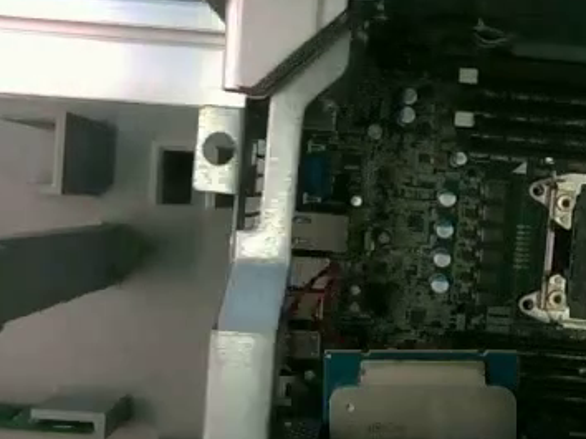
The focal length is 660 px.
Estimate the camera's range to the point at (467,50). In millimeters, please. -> The camera is 303 millimeters from the point at (467,50).
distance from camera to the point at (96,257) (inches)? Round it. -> Looks like 12 inches.
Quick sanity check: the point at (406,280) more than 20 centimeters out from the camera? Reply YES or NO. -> YES
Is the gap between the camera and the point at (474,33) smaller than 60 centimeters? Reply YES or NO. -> YES
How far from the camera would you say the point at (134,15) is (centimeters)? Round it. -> Looks like 34 centimeters.
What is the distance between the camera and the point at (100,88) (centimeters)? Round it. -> Approximately 35 centimeters.
